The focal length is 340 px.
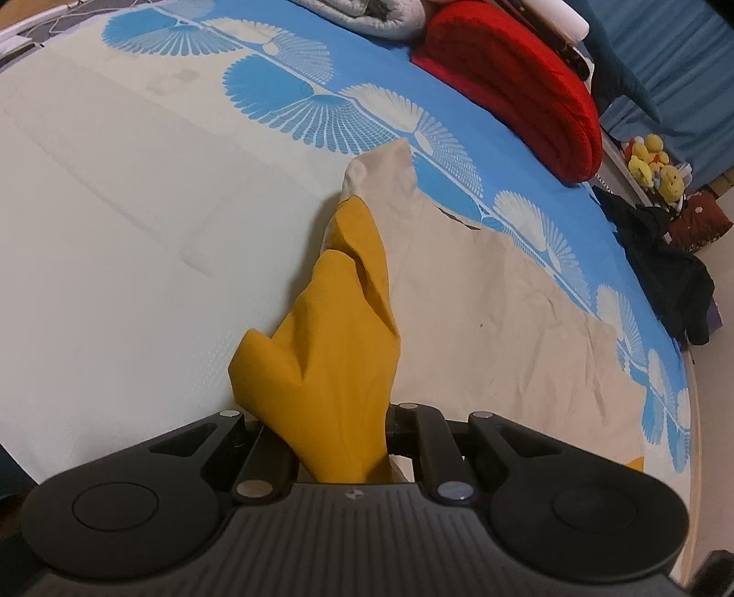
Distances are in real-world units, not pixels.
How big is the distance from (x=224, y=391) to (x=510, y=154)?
0.753m

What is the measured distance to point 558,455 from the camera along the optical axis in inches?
2.63

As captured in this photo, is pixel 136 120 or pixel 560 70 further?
pixel 560 70

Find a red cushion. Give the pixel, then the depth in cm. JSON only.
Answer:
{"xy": [518, 87], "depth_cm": 62.8}

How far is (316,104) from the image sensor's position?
0.414 meters

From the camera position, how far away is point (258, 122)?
0.349 meters

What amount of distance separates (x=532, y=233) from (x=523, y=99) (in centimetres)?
40.0

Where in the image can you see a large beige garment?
[496, 312]

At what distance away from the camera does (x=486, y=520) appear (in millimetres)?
52

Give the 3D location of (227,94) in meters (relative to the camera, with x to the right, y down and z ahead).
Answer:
(-0.165, -0.271, 0.348)

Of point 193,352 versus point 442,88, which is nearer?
point 193,352

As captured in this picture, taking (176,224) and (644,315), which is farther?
(644,315)

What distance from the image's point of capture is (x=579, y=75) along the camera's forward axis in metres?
0.616

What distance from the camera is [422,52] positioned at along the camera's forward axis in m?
0.671

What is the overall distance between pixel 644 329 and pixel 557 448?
0.966m

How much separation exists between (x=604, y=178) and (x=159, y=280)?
5.152 ft

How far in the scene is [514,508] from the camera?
0.171ft

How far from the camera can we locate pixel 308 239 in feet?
1.018

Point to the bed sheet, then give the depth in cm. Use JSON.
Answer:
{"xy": [137, 229], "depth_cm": 23.6}

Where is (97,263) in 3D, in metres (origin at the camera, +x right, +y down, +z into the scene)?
(-0.203, -0.036, 0.210)
